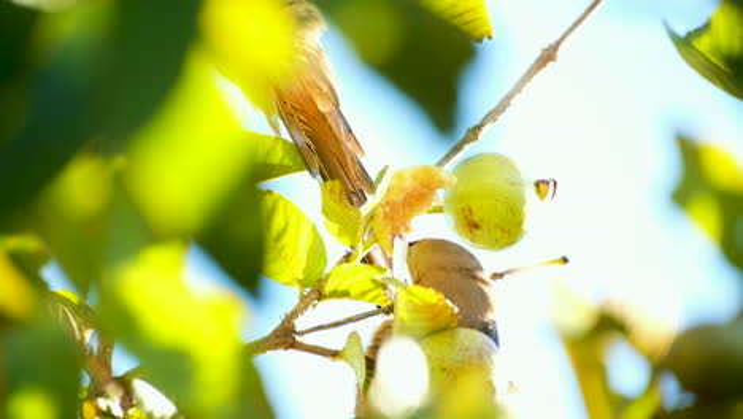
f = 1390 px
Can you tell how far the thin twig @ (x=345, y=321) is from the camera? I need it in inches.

26.5

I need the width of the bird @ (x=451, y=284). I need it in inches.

2.7

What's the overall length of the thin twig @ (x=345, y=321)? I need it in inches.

1.9

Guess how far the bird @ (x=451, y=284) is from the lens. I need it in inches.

27.6

